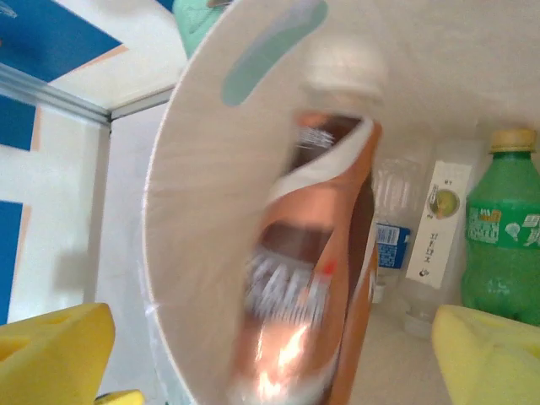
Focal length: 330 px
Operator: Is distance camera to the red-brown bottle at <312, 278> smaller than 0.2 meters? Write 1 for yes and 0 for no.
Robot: 1
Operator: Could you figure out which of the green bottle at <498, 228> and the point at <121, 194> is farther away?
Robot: The point at <121, 194>.
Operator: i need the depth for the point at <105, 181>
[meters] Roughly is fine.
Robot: About 0.75 meters.
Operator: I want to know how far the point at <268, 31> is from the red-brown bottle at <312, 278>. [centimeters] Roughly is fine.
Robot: About 15 centimeters.
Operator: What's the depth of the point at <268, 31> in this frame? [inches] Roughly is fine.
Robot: About 8 inches.
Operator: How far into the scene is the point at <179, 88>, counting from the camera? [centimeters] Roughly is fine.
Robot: About 20 centimeters.
